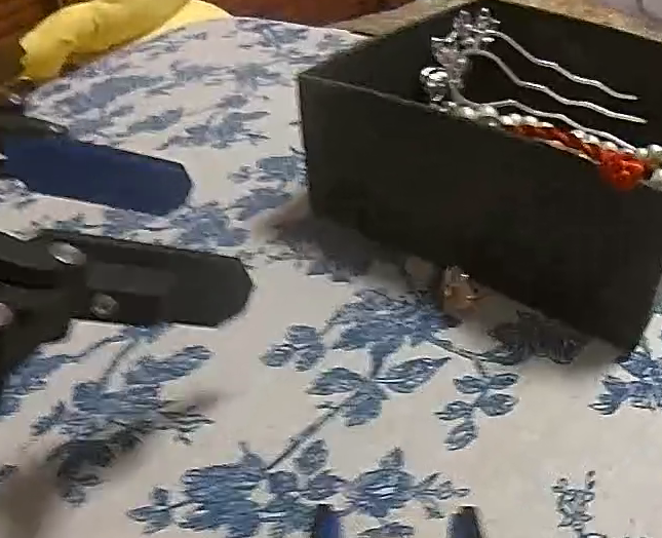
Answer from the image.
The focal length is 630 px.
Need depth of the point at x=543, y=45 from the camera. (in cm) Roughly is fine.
26 centimetres

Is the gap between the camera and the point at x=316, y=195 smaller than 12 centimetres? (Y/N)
N

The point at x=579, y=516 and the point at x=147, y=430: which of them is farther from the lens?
the point at x=147, y=430

